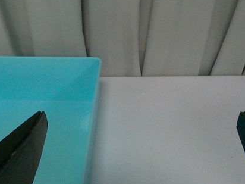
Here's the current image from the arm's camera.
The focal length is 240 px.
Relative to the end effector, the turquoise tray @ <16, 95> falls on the left.
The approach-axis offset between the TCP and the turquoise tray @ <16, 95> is 0.305 metres.
